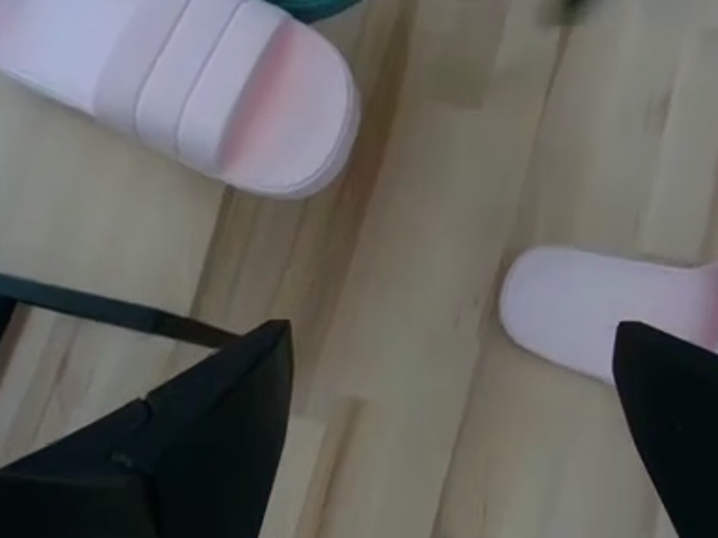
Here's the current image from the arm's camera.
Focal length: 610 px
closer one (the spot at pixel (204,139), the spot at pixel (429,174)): the spot at pixel (204,139)
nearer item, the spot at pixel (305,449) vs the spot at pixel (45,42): the spot at pixel (45,42)
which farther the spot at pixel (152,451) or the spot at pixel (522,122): the spot at pixel (522,122)
